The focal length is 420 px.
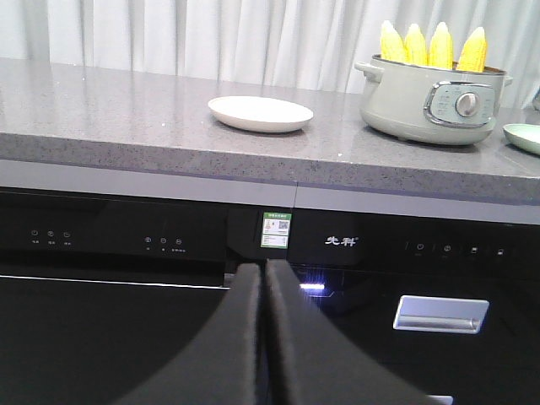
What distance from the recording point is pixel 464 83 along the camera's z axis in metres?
0.677

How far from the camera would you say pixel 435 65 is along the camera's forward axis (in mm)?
828

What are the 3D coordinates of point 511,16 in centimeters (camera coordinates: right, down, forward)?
(68.8, -46.7, 115.8)

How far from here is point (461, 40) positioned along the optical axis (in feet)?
3.859

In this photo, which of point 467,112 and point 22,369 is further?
point 22,369

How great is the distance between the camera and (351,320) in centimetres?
75.4

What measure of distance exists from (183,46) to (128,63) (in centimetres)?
16.1

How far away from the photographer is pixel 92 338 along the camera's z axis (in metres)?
0.736

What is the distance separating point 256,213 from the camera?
2.185ft

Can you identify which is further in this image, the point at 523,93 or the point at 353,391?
the point at 523,93

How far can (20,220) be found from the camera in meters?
0.647

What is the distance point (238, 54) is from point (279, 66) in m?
0.120

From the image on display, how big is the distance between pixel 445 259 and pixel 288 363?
2.344 ft

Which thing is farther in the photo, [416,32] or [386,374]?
[416,32]

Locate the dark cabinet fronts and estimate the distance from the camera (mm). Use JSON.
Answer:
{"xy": [126, 321], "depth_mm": 725}

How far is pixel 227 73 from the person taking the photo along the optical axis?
1.195 meters

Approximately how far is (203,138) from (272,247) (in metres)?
0.210

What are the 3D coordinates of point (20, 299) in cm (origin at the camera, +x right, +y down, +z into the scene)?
(-39.5, 18.7, 69.5)
